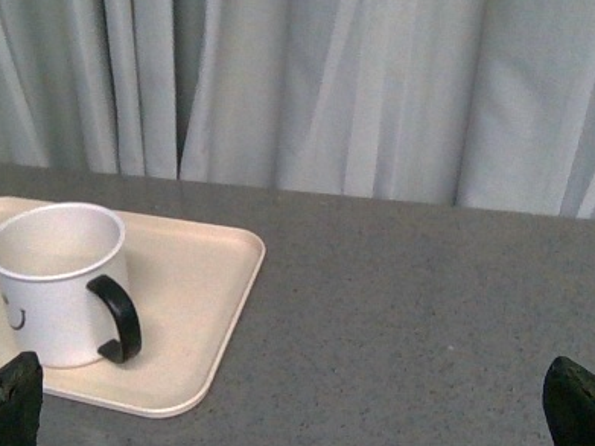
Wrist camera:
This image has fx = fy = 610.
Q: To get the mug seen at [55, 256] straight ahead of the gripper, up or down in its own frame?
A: Down.
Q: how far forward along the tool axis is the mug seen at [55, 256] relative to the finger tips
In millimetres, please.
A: 335 mm.
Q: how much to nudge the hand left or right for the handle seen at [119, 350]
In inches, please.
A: Left 3.8 in.
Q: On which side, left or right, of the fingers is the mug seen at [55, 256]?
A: Left.
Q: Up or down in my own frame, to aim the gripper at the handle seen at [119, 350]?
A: Down.
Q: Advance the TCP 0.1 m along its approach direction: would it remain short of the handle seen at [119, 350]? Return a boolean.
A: True
